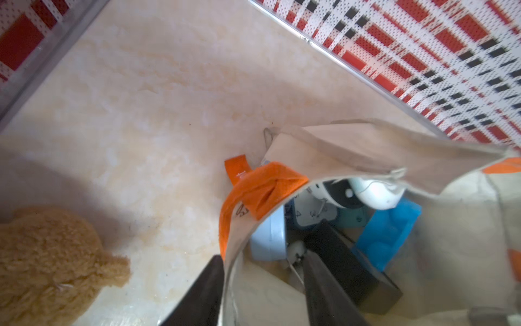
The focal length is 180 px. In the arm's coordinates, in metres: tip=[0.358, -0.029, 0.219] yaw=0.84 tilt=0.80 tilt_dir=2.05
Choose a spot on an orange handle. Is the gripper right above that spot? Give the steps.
Orange handle: pixel (262, 186)
Going straight down, the gripper lands at: (218, 232)
Gap right in the picture ≈ 0.004 m
Gap up in the picture ≈ 0.040 m
Picture right, in the arm's axes = (cos(yaw), sin(yaw)) = (cos(0.84), sin(0.84)) = (0.667, 0.745)
Picture up, in the arm's axes = (-sin(yaw), cos(yaw)) = (-0.745, 0.667)
Move = gap right * picture right + gap up * picture up = 0.004 * (0.667, 0.745) + 0.040 * (-0.745, 0.667) = (-0.027, 0.030) m
New position = tip + move = (0.358, -0.029) + (-0.027, 0.030) = (0.331, 0.001) m
Distance to move = sqrt((-0.027)^2 + 0.030^2) = 0.040 m
Lined up (within 0.02 m)? 0.040 >= 0.02, so no
